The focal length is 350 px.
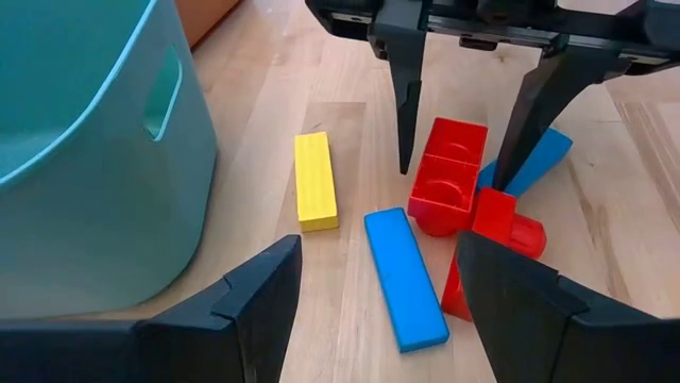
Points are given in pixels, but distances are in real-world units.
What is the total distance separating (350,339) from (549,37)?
18.0cm

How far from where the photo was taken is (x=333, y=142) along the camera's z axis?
25.8cm

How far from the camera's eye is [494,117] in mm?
258

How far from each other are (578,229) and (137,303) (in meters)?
0.26

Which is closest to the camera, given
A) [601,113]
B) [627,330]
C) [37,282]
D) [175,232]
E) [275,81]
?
[627,330]

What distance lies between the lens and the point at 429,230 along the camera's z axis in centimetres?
19.8

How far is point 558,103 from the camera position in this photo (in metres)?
0.17

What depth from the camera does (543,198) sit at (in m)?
0.21

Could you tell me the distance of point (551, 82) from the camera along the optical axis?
16.1 cm

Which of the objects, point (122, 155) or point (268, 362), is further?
point (122, 155)

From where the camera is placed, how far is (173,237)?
19.0cm

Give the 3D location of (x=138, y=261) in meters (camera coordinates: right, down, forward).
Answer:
(-0.100, 0.032, 0.168)

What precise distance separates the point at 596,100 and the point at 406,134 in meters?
0.18

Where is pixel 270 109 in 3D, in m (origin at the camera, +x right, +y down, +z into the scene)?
(-0.060, -0.071, 0.286)

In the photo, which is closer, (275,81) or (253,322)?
(253,322)

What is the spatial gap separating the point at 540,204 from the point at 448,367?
0.378 ft

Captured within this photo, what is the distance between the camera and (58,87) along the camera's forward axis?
25.2 cm
